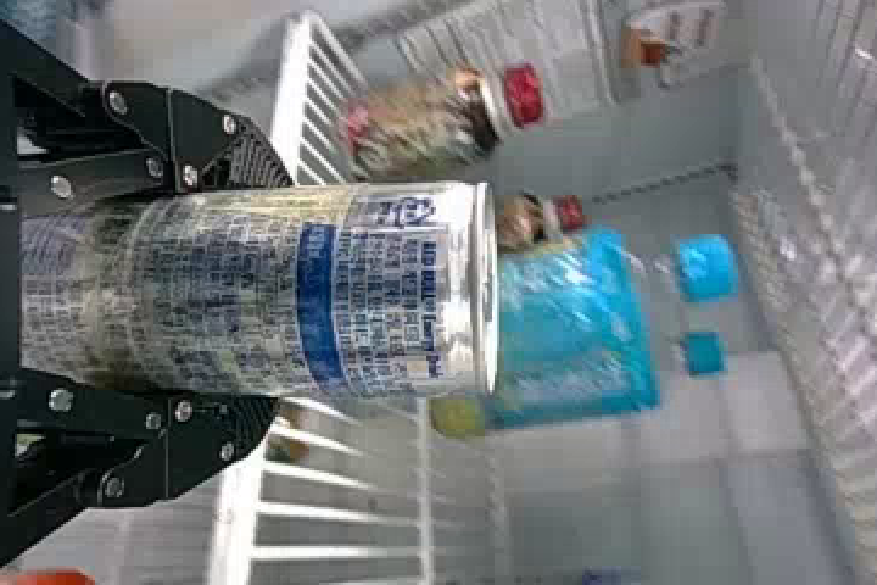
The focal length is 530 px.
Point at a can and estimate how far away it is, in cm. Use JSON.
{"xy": [305, 288], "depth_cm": 11.5}
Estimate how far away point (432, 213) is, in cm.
12.1
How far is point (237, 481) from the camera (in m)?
0.210
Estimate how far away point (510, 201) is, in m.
0.451
